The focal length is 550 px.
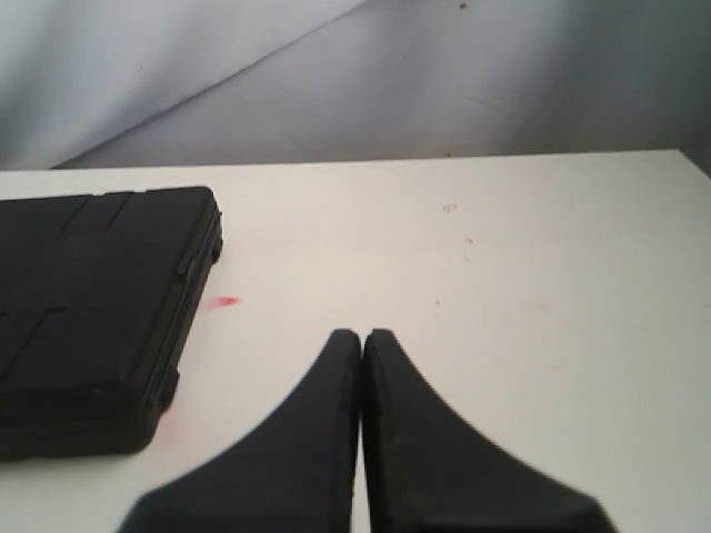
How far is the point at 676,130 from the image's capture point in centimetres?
96.6

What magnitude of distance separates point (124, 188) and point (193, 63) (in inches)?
14.64

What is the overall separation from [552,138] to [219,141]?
0.610m

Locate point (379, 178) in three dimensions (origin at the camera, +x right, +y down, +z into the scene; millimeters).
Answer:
(30, -79, 653)

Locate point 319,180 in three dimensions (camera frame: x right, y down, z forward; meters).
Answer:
(-0.042, -0.077, 0.656)

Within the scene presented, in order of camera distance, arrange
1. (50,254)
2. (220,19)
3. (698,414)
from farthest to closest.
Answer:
1. (220,19)
2. (50,254)
3. (698,414)

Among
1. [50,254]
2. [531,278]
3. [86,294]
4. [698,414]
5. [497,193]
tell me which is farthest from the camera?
[497,193]

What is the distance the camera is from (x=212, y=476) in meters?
0.061

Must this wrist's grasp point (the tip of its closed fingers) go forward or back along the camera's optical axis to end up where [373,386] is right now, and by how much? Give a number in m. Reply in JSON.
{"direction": "back", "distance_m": 0.028}

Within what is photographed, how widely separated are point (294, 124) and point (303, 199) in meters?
0.428

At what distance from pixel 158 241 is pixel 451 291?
238 millimetres

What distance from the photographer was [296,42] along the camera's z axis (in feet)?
3.042

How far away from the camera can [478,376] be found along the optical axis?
371 mm

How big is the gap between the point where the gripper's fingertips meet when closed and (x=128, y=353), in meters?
0.240

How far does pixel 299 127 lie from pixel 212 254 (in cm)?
55.7

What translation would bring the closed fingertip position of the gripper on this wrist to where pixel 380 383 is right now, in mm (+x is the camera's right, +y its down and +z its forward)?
(3, -10, -29)

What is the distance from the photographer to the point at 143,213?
471mm

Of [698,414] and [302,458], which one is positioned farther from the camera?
[698,414]

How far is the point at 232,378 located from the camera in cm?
38.2

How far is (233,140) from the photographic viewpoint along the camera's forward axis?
3.369ft

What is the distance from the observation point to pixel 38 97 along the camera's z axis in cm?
100.2

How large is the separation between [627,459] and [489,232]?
0.846 feet

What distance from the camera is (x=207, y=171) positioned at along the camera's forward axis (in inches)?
27.56

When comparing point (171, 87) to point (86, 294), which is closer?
point (86, 294)

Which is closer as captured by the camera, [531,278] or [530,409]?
[530,409]

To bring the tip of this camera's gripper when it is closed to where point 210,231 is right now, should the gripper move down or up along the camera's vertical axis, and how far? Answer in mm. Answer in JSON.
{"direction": "up", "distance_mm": 45}

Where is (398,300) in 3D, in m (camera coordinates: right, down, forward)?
(0.036, 0.046, 0.447)
